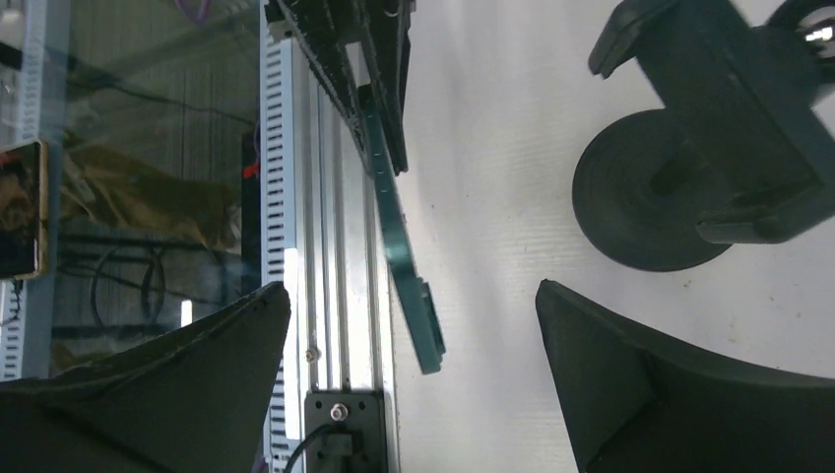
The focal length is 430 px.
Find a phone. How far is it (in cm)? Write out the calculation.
Pixel: (25, 189)
Endpoints: (24, 145), (24, 278)
Size in pixels = 278 - 145 = 133 px
Physical size ≈ 16.2 cm
Depth = focal length · physical size / size in pixels = 430 · 16.2 / 133 = 52.4 cm
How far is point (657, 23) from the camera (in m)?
0.112
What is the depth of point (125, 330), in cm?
44.7
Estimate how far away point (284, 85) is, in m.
0.411
